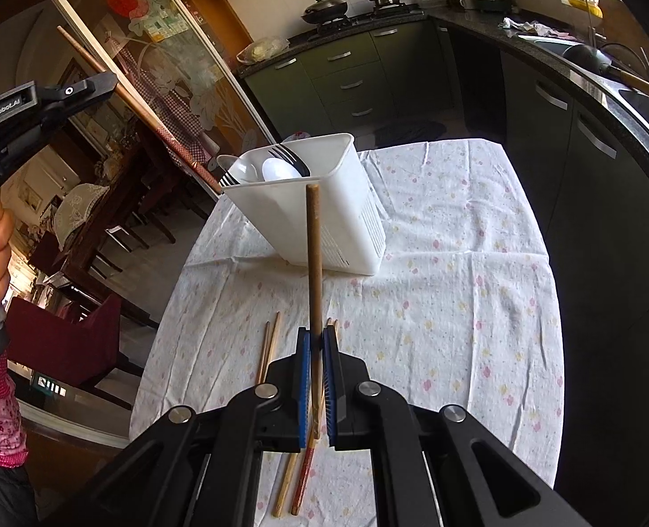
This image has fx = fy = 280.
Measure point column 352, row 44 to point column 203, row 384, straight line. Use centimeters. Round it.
It comes to 180cm.
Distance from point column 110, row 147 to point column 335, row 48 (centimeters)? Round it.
About 210cm.
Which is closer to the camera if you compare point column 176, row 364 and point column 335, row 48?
Point column 176, row 364 is closer to the camera.
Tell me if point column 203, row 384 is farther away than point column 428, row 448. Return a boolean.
True
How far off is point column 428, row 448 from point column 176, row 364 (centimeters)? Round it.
~42cm
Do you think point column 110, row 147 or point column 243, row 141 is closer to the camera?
Point column 243, row 141 is closer to the camera.
